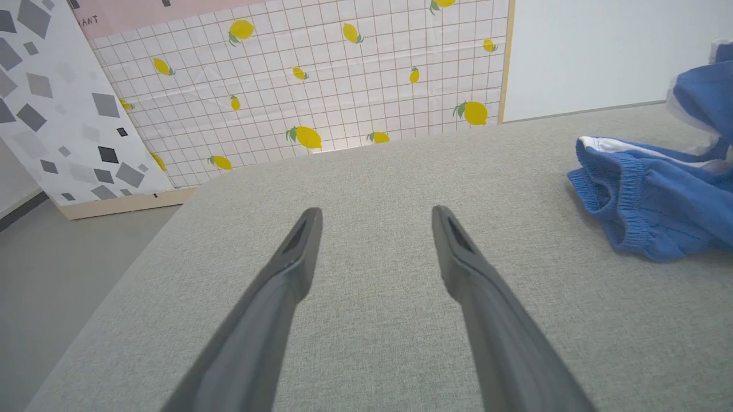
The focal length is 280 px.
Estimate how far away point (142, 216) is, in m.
1.111
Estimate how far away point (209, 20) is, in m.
0.775
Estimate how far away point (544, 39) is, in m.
1.002
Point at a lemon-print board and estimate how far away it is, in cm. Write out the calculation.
Pixel: (260, 82)
Opposite edges: (123, 106), (507, 29)
Apparent size = sqrt((507 - 123)**2 + (106 - 29)**2) = 392 px
Physical size ~ 124.2 cm
Distance = focal length * physical size / apparent size = 280 * 124.2 / 392 = 88.7 cm
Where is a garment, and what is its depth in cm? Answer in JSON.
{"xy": [655, 190], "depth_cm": 20.1}
